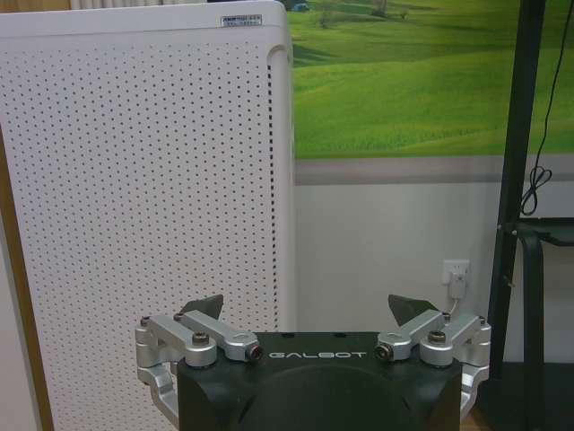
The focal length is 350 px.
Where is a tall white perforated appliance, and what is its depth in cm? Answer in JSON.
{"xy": [146, 116], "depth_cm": 62.3}
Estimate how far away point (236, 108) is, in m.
0.609
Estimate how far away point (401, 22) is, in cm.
102.3
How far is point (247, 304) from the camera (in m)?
0.686
